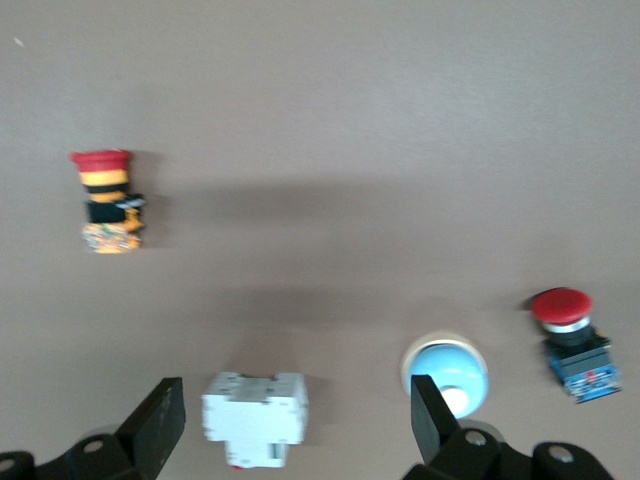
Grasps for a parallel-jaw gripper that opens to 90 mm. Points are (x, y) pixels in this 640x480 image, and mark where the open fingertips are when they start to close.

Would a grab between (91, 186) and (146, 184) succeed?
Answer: Yes

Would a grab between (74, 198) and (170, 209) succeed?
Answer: Yes

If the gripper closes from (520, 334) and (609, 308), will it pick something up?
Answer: Yes

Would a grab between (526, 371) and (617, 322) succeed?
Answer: Yes

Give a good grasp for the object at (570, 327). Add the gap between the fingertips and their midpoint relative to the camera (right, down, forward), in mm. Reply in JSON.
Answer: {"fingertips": [[529, 351], [608, 324]], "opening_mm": 60, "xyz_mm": [189, 74, 294]}

